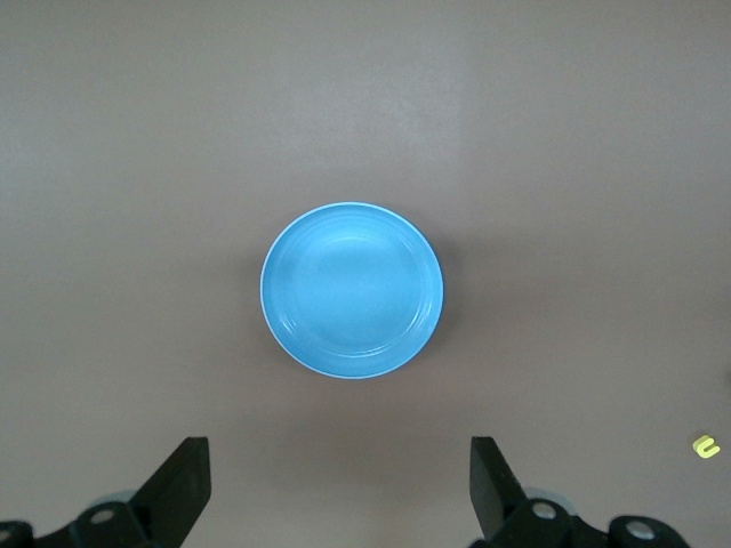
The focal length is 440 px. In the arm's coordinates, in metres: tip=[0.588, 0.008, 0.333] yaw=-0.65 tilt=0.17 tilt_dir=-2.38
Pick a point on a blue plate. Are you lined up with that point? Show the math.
Blue plate: pixel (351, 290)
Spot straight below the gripper: (367, 257)
Offset right in the picture ≈ -0.019 m
Offset up in the picture ≈ -0.037 m
Picture right, in the arm's axes = (cos(yaw), sin(yaw)) = (cos(-0.65), sin(-0.65)) = (0.796, -0.605)
Picture up, in the arm's axes = (-sin(yaw), cos(yaw)) = (0.605, 0.796)
Move = offset right × picture right + offset up × picture up = -0.019 × (0.796, -0.605) + (-0.037) × (0.605, 0.796) = (-0.038, -0.018) m
Target = tip + move = (0.588, 0.008) + (-0.038, -0.018) = (0.550, -0.010) m
Length of the move = √((-0.038)² + (-0.018)²) = 0.042 m
Lined up (within 0.02 m)? 0.042 ≥ 0.02, so no
